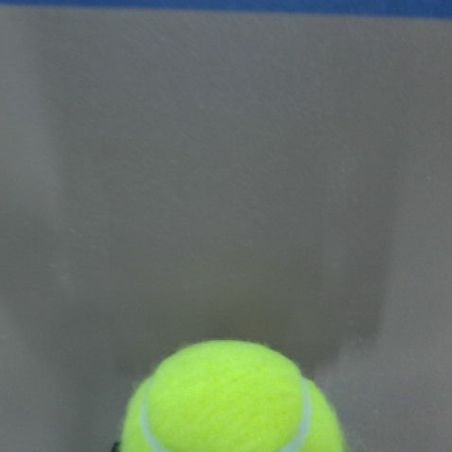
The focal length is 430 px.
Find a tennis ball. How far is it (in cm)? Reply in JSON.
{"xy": [221, 395], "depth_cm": 12.9}
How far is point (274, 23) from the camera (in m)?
0.14
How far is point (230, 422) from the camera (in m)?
0.12
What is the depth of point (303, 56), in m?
0.14
